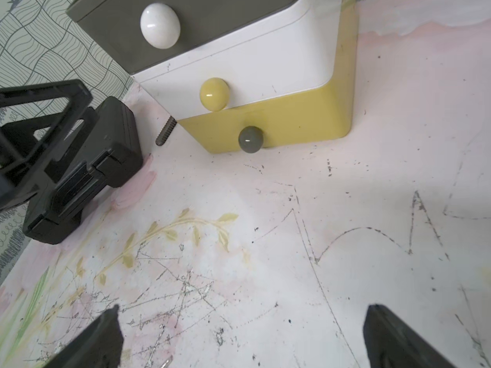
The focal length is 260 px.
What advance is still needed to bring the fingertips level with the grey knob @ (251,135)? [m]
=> 0.211 m
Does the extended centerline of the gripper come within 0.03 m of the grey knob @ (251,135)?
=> yes
